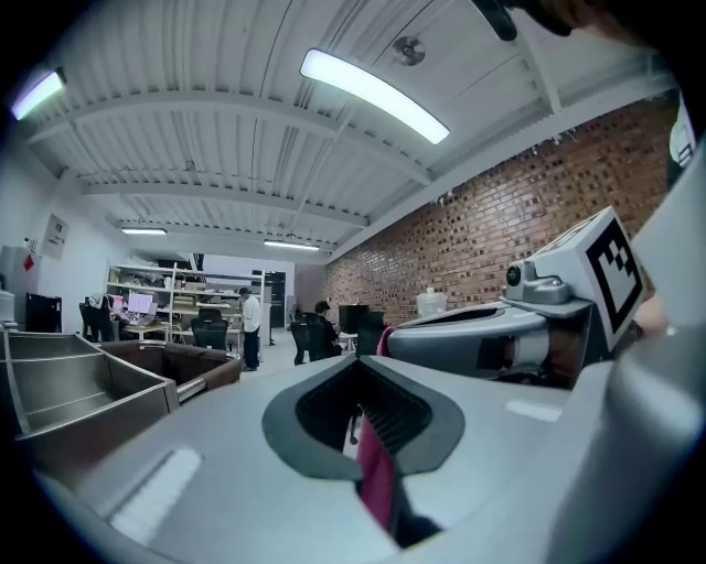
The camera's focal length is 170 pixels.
> Does the gap between the lens and pixel <386, 389> exceed 16 centimetres?
No.
> Judging from the image, how far is pixel <290, 379> from pixel <459, 394>?
That's roughly 8.1 centimetres.
> If I'm looking through this camera, how far away is pixel <406, 411>?
Its depth is about 6.4 centimetres.
> What depth does the camera see pixel <290, 379> at?
Its depth is about 7.4 centimetres.
> How much is the distance from pixel <303, 384> to pixel <406, 411>?
Roughly 5.1 centimetres in a straight line.
> Along the viewing direction, how far away is pixel <459, 394>?
Its depth is about 5.5 centimetres.
> Please report the distance between the lens and pixel <415, 386>.
Close to 6.7 centimetres.
> How distant is pixel <269, 396> from pixel <386, 389>?
approx 5.9 centimetres
